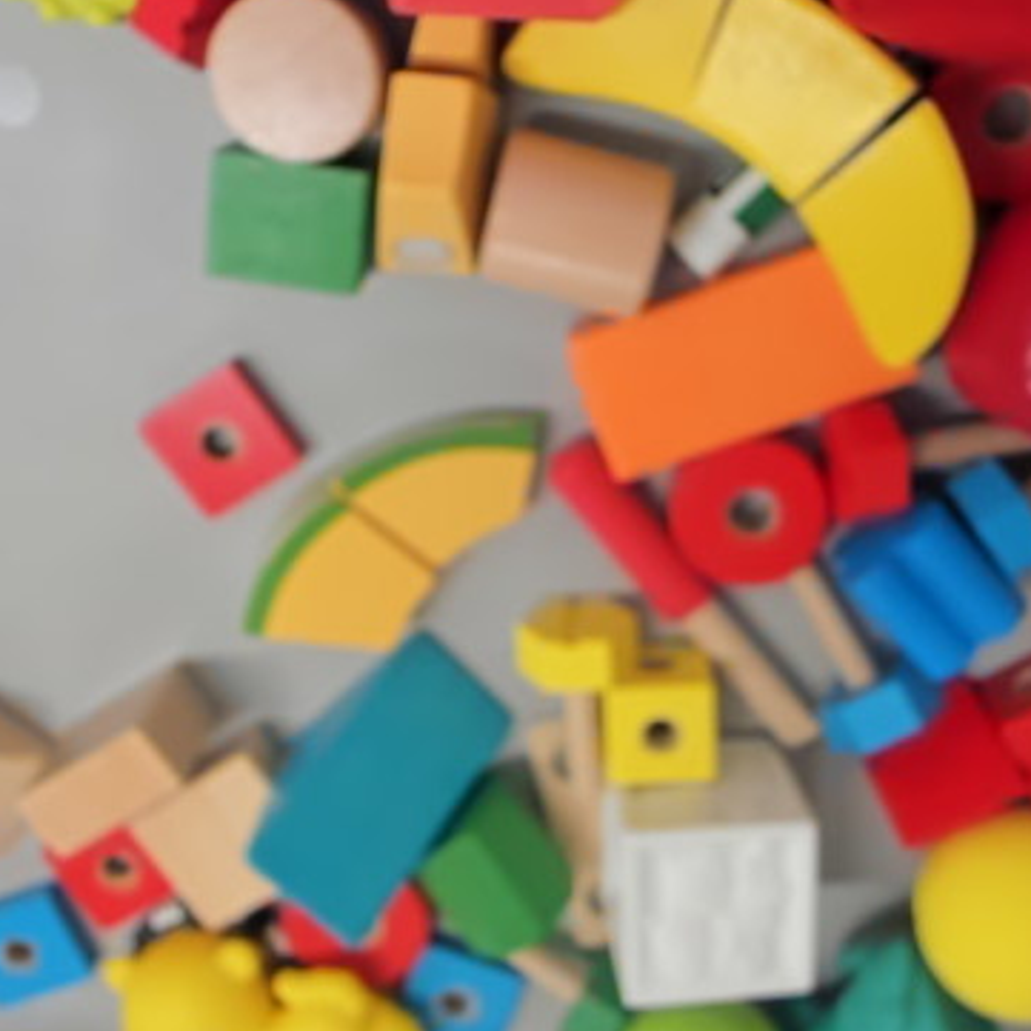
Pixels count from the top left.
gripper aperture needed for the white cube located at (706, 861), in inches?

2.3 inches wide.

